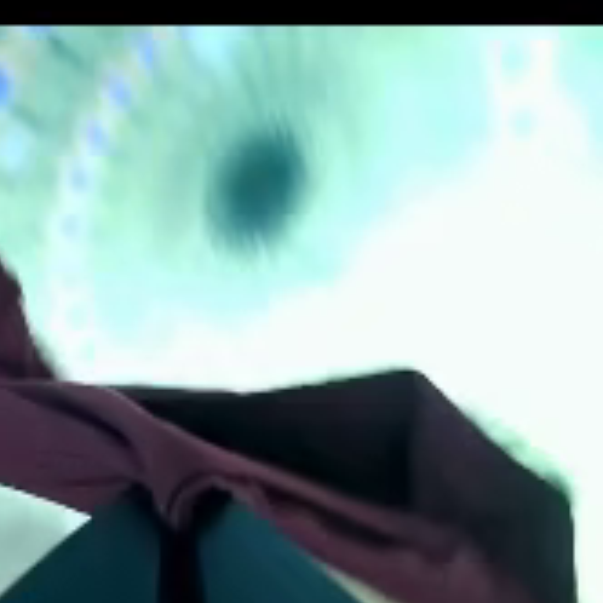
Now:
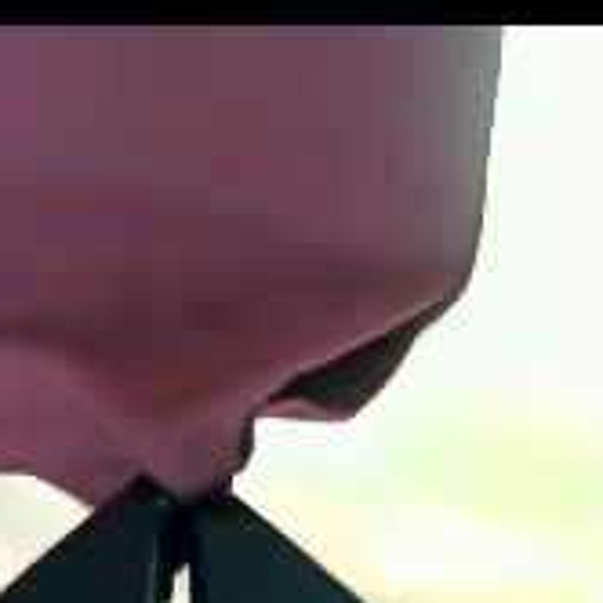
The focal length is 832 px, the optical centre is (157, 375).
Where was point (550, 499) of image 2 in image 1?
out of view
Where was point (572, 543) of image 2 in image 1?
out of view
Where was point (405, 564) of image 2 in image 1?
out of view
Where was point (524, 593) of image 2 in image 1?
out of view
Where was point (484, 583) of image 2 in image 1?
out of view
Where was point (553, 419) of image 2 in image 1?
out of view
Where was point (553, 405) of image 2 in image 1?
out of view
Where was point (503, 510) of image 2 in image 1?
out of view
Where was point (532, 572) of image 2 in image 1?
out of view
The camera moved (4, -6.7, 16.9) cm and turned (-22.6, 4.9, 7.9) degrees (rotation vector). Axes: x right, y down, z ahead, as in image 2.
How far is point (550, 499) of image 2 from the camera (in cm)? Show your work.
In image 1: out of view, so can't triangulate
Estimated depth ≈ 30.9 cm
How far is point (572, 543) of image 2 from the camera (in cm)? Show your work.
In image 1: out of view, so can't triangulate
Estimated depth ≈ 30.9 cm
